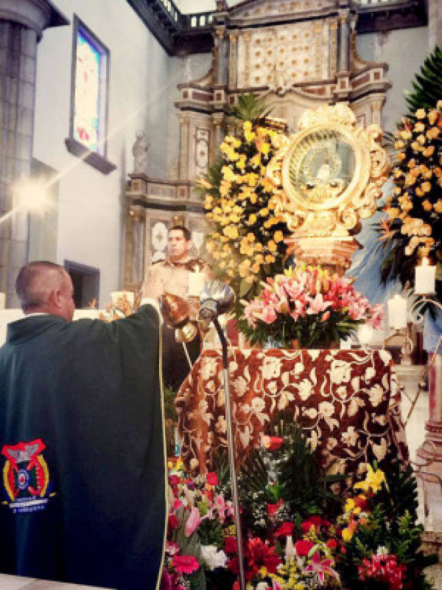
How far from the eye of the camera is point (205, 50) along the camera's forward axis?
14977 mm

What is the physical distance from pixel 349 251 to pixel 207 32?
12704 millimetres

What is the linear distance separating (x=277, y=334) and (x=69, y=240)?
28.5ft

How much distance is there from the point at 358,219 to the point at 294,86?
34.4 feet

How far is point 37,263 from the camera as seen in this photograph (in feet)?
7.12

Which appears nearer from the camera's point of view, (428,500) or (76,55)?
(428,500)

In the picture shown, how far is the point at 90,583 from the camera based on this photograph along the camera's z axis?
198 centimetres

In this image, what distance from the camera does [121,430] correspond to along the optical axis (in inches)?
80.7

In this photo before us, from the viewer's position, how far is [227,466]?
2539 millimetres

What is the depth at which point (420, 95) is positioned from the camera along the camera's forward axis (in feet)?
12.2

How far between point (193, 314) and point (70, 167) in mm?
9406

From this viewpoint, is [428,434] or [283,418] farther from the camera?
[428,434]

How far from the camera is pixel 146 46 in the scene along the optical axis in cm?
1406

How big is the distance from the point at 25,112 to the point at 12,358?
25.1 ft

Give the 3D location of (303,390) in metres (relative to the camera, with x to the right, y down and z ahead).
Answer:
(0.35, 0.40, 2.54)

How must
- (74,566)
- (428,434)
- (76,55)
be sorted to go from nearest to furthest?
(74,566) < (428,434) < (76,55)

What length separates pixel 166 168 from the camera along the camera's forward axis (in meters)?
15.1

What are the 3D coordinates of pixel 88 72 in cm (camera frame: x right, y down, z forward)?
(-259, -434, 1181)

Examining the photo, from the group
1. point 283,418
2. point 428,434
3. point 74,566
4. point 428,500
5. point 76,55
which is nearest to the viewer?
point 74,566

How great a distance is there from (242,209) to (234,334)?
2.74 metres

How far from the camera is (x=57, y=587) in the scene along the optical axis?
1.44 meters

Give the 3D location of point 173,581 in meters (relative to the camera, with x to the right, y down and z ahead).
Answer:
(-0.17, 1.00, 2.11)

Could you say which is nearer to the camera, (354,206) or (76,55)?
(354,206)
